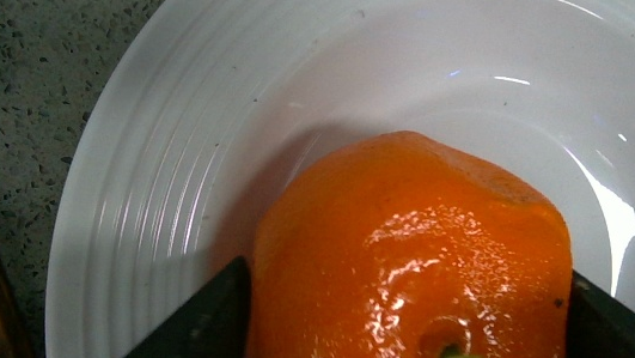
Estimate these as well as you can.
1. What horizontal-and-vertical displacement aligns the gripper with the orange? No need to be exact. Say it as you would aloud.
zero millimetres right and fifteen millimetres up
2. How far off is the orange from whoever took this picture? No need to be exact. Say it as you would aloud.
eighty-one millimetres
